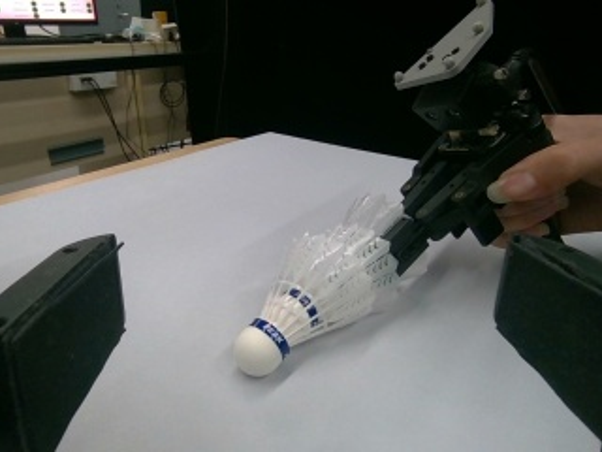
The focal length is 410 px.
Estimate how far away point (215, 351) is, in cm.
23.5
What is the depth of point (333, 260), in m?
0.242
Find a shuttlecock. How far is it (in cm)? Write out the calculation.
Pixel: (337, 279)
Edges: (293, 243), (342, 324)
Apparent size = sqrt((342 - 293)^2 + (324 - 243)^2) = 95 px
Real size: about 5.8 cm
Depth = focal length * real size / apparent size = 410 * 5.8 / 95 = 25.0 cm
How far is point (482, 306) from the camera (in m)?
0.269
